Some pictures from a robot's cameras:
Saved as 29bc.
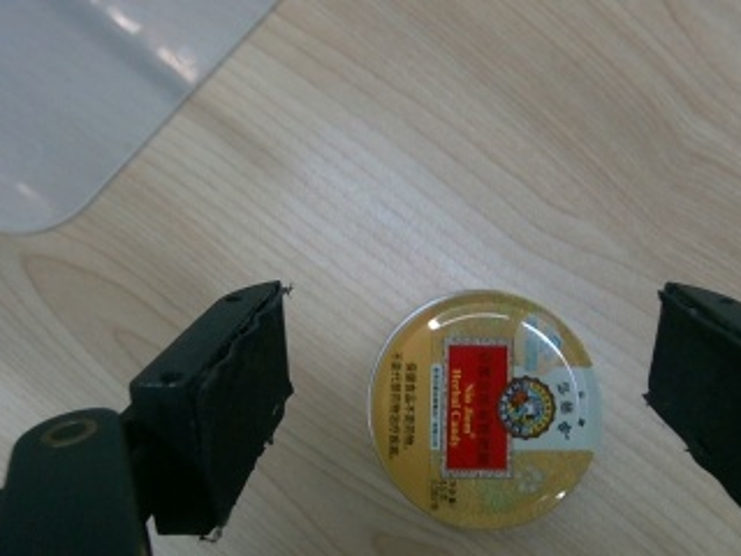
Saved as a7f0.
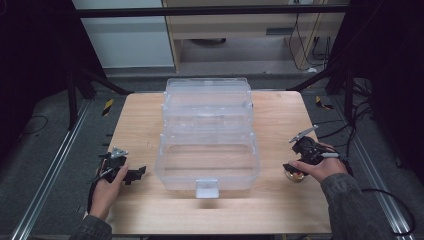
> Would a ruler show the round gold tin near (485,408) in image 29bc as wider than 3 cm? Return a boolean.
True
